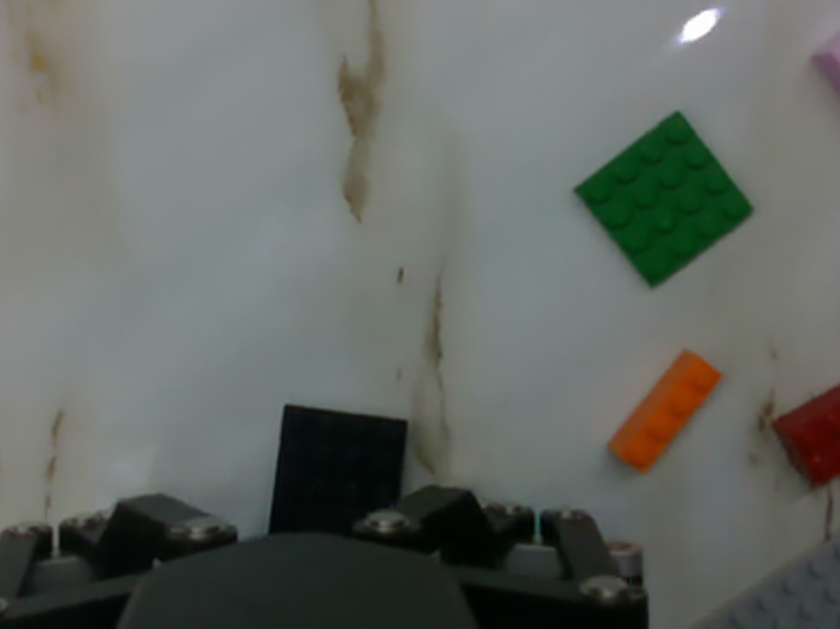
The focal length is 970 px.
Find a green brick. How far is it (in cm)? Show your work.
Location: (664, 200)
Edge pixels: (612, 239), (717, 160)
Span in pixels = sqrt((717 - 612)^2 + (239 - 160)^2) = 131 px
Real span ≈ 3.2 cm
Distance from the camera = focal length * real span / span in pixels = 970 * 3.2 / 131 = 23.7 cm
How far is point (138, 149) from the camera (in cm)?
24.5
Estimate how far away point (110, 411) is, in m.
0.250
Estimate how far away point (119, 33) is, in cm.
24.3
